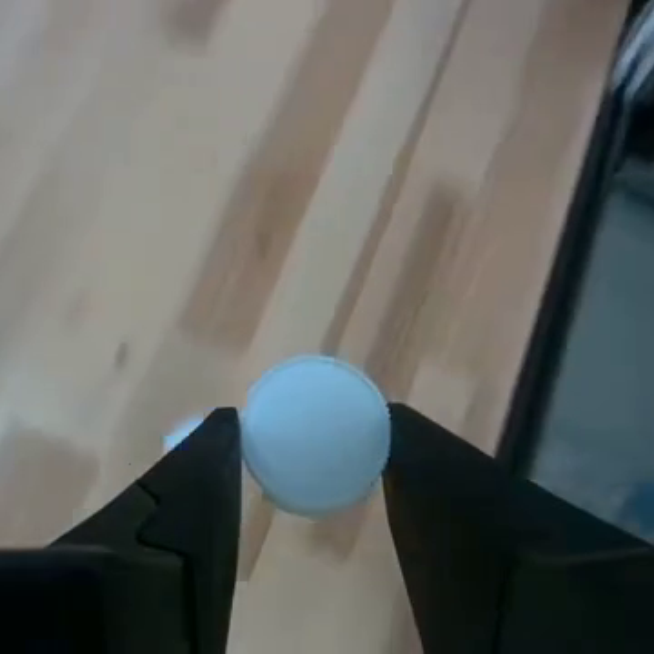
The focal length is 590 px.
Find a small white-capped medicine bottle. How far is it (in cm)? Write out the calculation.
Location: (317, 433)
Opposite edges: (306, 354), (324, 517)
Span in pixels = √((324 − 306)² + (517 − 354)²) = 164 px
Actual span ≈ 2.8 cm
Depth = focal length × actual span ÷ span in pixels = 590 × 2.8 ÷ 164 = 10.1 cm
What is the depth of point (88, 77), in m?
0.32
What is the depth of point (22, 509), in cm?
27.2
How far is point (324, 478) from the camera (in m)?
0.10
